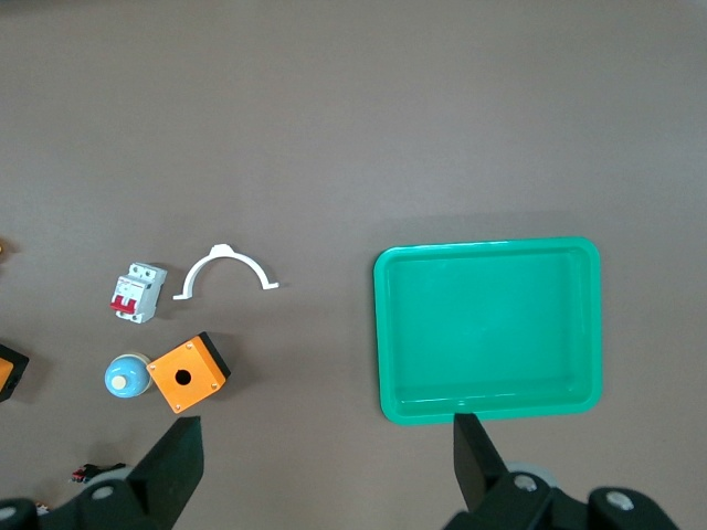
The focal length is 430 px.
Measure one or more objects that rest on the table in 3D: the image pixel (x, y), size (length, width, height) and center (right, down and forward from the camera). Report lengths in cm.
1. white circuit breaker: [135, 297], [7.6, 4.6, 6.9], [-29.5, 3.6, 59.8] cm
2. blue round object: [127, 377], [5.7, 5.4, 4.4], [-32.0, 15.9, 61.7] cm

